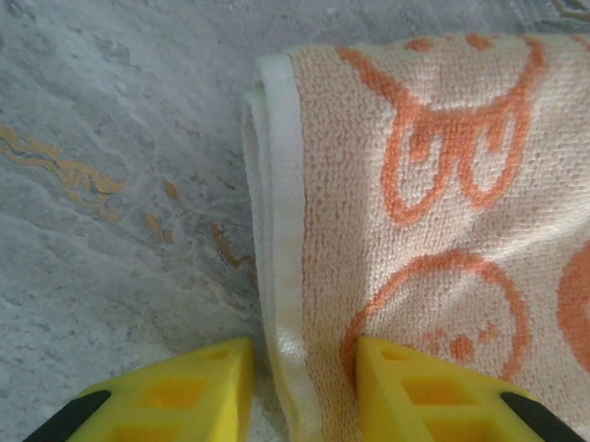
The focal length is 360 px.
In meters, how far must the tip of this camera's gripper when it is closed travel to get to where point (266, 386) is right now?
0.014

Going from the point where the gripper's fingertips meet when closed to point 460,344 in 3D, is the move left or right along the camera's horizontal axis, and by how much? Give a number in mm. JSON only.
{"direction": "right", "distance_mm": 40}

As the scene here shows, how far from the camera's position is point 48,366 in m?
0.083

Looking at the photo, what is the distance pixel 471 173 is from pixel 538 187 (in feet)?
0.068

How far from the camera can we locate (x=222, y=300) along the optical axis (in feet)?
0.297

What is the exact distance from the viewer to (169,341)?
0.089m

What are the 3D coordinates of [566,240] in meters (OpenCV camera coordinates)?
(0.072, 0.005, 0.096)

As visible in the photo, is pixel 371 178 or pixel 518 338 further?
pixel 518 338

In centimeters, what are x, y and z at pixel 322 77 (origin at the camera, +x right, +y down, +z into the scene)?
(0.4, -2.8, 6.9)

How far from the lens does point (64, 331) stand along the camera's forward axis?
0.273ft

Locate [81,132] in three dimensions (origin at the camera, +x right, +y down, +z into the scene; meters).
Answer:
(-0.049, -0.020, 0.080)

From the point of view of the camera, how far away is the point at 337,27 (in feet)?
0.294

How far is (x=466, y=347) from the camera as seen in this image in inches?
3.66

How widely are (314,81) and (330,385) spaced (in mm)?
70

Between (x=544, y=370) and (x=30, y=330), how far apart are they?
0.132 m

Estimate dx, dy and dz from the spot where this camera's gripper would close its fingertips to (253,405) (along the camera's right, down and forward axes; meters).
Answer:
(-0.013, 0.014, 0.003)

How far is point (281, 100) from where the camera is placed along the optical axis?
6.8cm

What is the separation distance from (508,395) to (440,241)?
0.116 ft

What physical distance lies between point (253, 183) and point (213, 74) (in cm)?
2.8

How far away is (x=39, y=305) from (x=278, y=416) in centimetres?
6.5

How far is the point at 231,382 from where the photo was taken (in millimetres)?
69

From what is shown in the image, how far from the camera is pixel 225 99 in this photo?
0.086 metres
